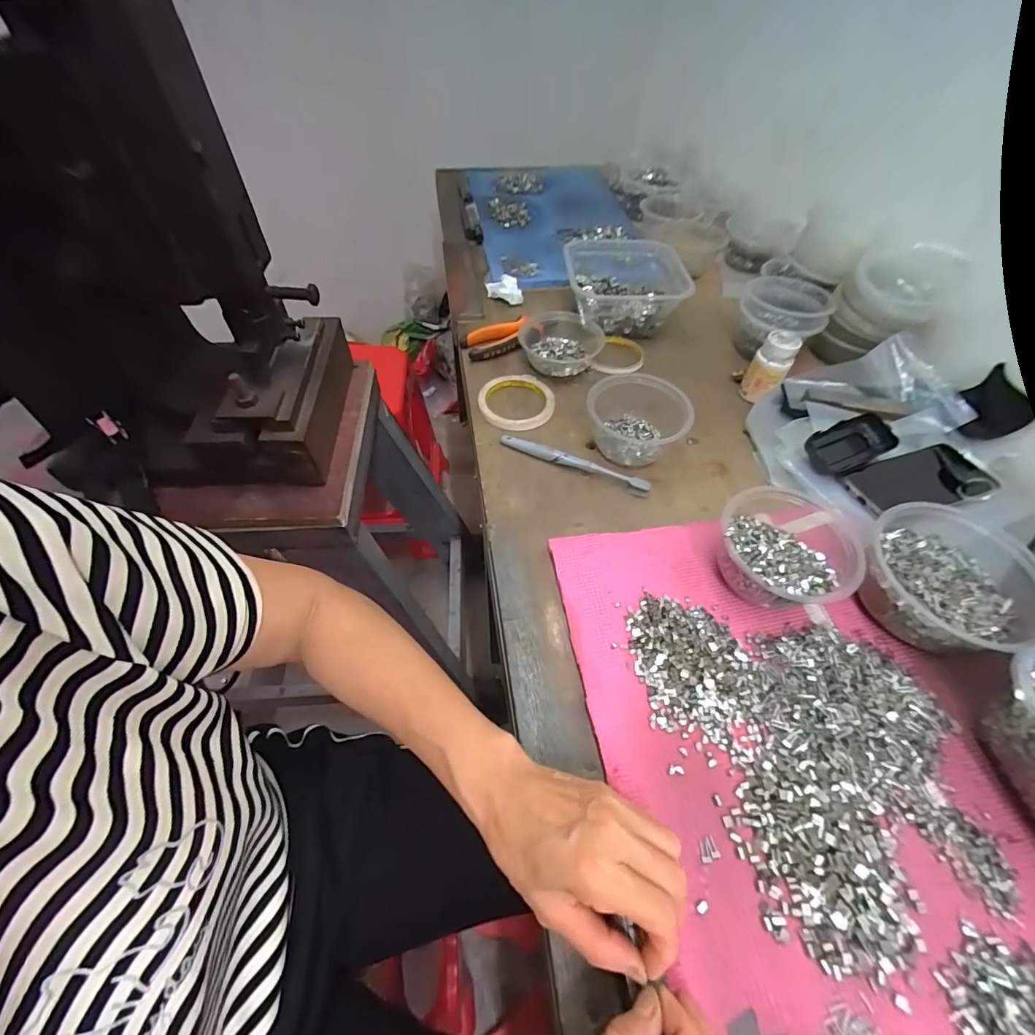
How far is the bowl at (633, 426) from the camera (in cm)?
52.9
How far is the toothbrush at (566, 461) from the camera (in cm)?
51.4
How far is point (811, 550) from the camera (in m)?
0.379
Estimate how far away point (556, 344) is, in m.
0.610
